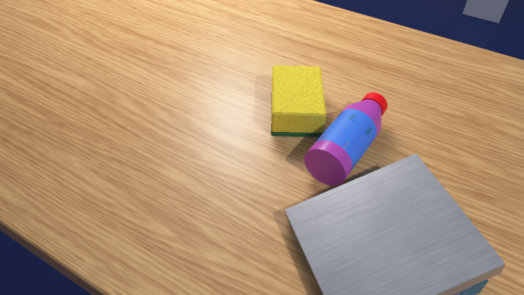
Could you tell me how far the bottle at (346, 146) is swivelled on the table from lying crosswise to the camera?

55°

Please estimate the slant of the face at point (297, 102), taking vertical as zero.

90°

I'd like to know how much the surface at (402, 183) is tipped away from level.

14°

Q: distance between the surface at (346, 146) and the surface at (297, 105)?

0.086 m

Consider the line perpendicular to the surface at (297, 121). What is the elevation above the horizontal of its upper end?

0°

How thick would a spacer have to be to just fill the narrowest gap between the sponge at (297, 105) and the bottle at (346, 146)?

0.009 m

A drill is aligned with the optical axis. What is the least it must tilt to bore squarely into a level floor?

45°

